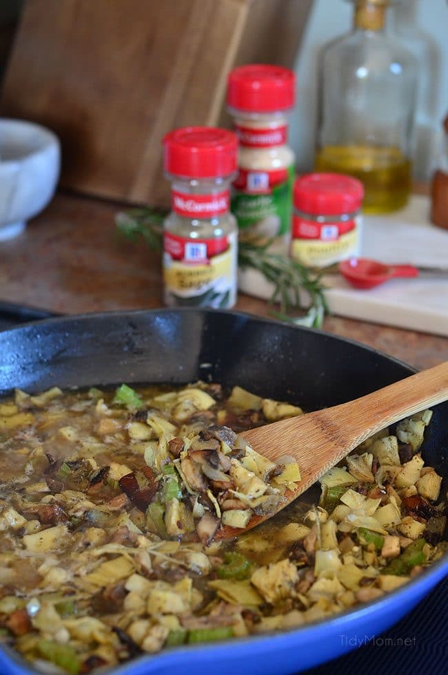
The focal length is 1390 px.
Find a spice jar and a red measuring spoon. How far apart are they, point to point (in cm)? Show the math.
Spice jar: at (200, 219), depth ≈ 82.0 cm
Red measuring spoon: at (373, 272), depth ≈ 85.5 cm
Gap in the image plane ≈ 10.9 cm
Depth gap = 85.5 − 82.0 = 3.5 cm
Distance = √(gap in the image plane² + depth gap²) = √(10.9² + 3.5²) = 11.4 cm
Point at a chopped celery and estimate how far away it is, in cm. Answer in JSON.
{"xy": [209, 634], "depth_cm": 58.3}
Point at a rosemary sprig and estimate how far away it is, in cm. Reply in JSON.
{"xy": [251, 259], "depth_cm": 86.7}
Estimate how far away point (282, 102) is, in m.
0.859
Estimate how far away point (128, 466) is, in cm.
69.8
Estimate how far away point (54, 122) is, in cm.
101.0
